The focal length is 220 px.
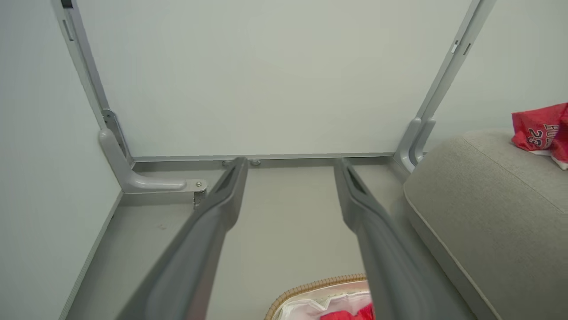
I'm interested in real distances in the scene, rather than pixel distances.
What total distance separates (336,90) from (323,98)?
0.04m

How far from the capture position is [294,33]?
0.53 meters

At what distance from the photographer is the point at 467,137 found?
500 mm

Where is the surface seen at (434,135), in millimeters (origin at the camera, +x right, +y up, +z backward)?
(600, 71, -851)

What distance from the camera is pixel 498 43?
2.145ft

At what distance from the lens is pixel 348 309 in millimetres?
406

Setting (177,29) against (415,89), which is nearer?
(177,29)

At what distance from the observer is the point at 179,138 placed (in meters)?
0.64

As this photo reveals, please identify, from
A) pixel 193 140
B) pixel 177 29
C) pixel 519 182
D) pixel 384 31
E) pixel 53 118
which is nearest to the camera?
pixel 53 118

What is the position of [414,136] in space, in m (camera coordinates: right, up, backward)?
(0.493, 0.064, -0.808)

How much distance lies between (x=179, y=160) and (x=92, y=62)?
1.104 ft

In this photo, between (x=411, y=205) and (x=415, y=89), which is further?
(x=415, y=89)

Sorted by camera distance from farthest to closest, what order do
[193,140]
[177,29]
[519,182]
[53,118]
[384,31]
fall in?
[193,140] → [384,31] → [177,29] → [519,182] → [53,118]

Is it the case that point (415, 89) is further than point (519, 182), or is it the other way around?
point (415, 89)

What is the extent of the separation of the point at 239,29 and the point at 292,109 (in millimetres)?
258

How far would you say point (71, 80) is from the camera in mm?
367

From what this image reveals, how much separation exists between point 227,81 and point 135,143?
33.6 cm

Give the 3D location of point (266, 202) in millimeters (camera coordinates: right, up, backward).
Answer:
(-58, -157, -686)

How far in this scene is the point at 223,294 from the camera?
0.47m

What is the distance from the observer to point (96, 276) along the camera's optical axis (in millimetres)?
457

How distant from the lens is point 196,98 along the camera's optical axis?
58.0cm

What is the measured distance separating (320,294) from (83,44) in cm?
70.5

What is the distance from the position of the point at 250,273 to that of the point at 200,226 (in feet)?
1.70
